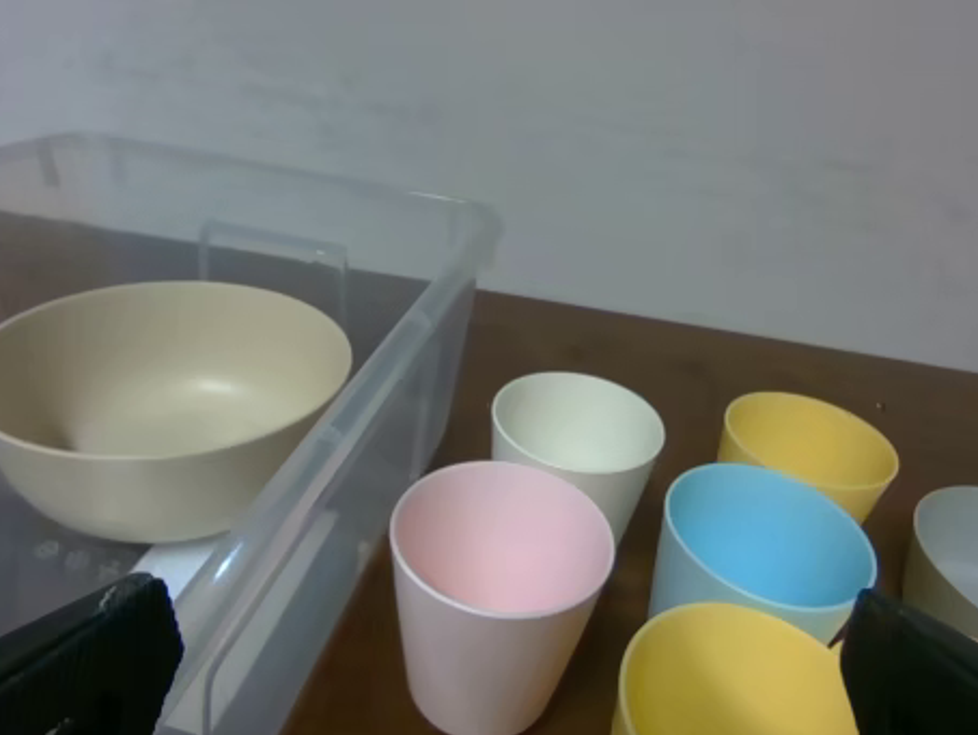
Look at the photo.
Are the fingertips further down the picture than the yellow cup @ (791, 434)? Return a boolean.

True

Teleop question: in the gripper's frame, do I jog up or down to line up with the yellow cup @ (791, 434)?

Down

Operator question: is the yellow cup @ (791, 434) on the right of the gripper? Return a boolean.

True

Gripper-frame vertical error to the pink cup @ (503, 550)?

Down by 108 mm

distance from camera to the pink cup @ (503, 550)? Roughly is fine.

~284 mm

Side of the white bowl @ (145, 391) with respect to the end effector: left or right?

Left

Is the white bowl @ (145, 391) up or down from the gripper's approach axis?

Down

